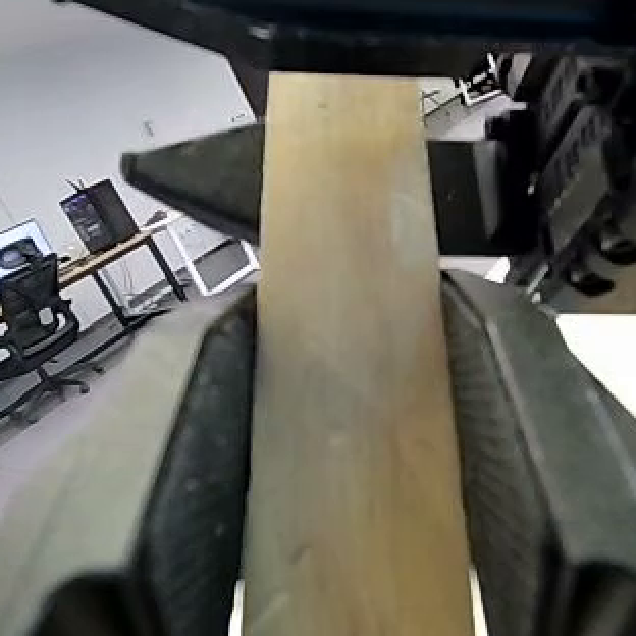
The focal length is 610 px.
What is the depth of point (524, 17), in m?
0.088
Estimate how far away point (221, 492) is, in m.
0.071
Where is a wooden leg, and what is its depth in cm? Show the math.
Position in the image: (347, 425)
Endpoints: (255, 400), (451, 400)
Size in pixels = 451 - 255 = 196 px
Real size: about 2.6 cm
Distance = focal length * real size / size in pixels = 610 * 2.6 / 196 = 8.1 cm
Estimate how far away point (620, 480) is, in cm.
5.5
